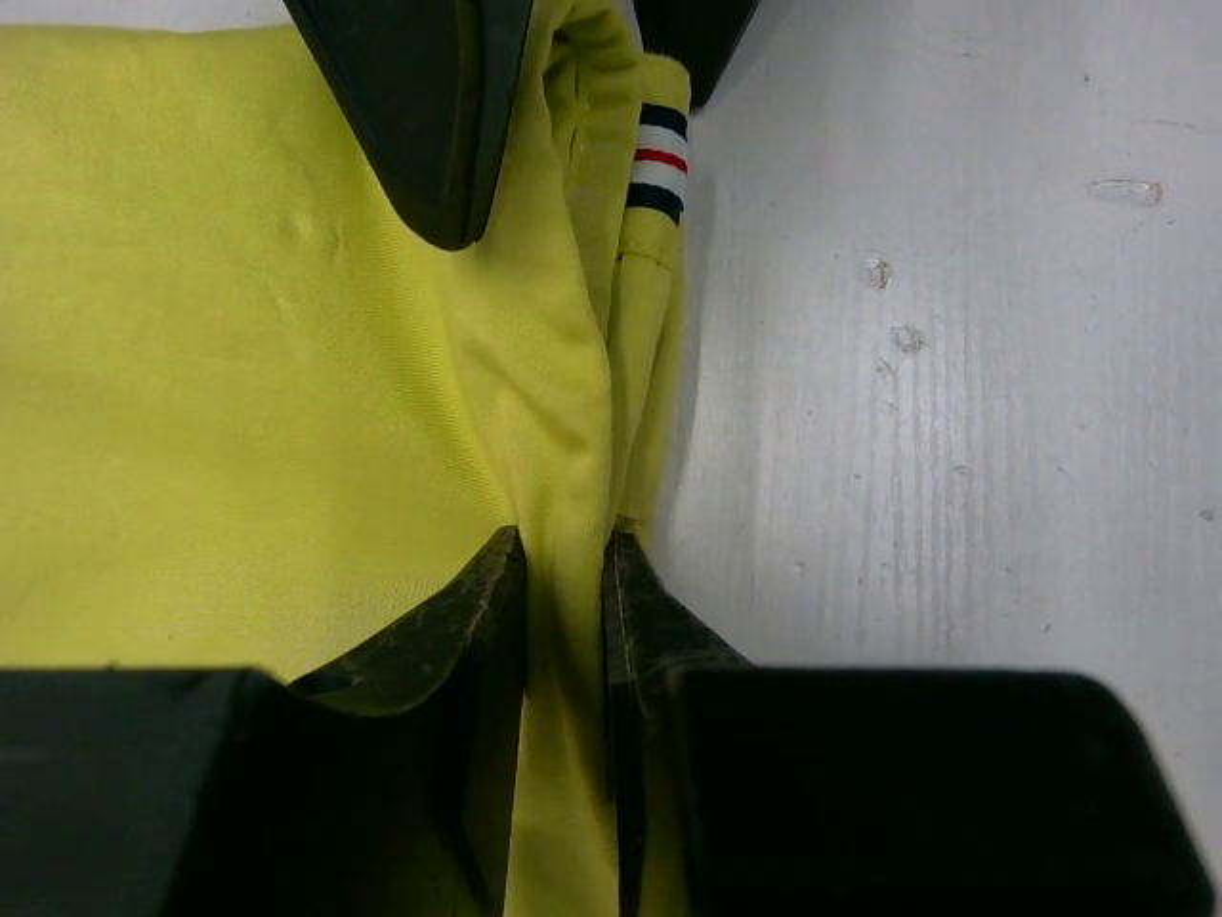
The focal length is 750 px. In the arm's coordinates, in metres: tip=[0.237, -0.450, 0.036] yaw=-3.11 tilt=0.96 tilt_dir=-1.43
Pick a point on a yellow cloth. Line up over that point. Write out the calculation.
Yellow cloth: pixel (230, 381)
Where the gripper would land: (585, 546)
Error right in the picture: about -0.074 m
Error up in the picture: about 0.035 m
Picture right, in the arm's axes = (cos(yaw), sin(yaw)) = (cos(-3.11), sin(-3.11)) = (-1.000, -0.032)
Picture up, in the arm's axes = (-sin(yaw), cos(yaw)) = (0.032, -1.000)
Move = error right * picture right + error up * picture up = -0.074 * (-1.000, -0.032) + 0.035 * (0.032, -1.000) = (0.075, -0.033) m
New position = tip + move = (0.237, -0.450) + (0.075, -0.033) = (0.312, -0.483) m
Length of the move = sqrt(0.075^2 + (-0.033)^2) = 0.082 m
Lined up before moving (within 0.02 m)? 0.082 >= 0.02, so no
